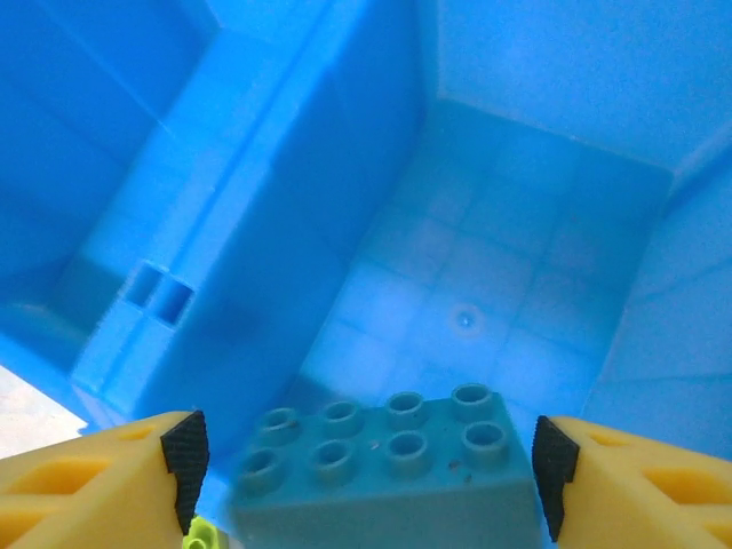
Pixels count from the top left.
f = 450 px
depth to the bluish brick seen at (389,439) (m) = 0.10
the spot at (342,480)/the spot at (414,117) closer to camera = spot at (342,480)
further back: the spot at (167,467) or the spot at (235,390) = spot at (235,390)
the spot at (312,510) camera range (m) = 0.09
